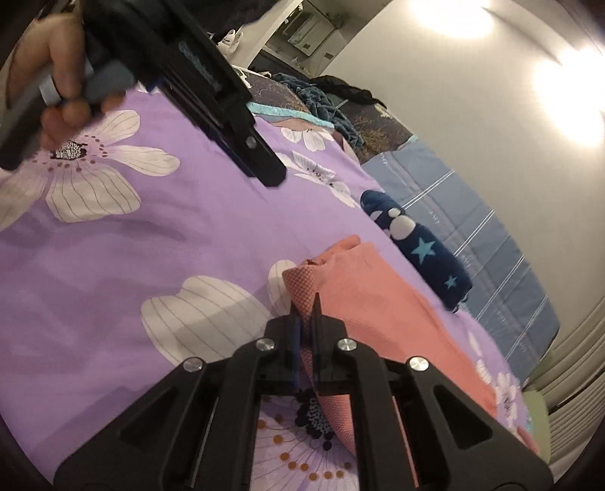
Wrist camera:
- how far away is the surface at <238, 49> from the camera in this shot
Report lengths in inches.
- It's roughly 86.5 in from the lens.
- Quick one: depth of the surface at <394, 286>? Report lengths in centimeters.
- 28.6 cm from the camera.
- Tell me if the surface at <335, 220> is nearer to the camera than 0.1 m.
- Nope
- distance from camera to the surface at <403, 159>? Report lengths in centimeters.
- It's about 103.4 cm away.
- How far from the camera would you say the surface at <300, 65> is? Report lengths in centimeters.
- It's about 308.5 cm away.
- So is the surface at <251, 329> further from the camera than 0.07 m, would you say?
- Yep
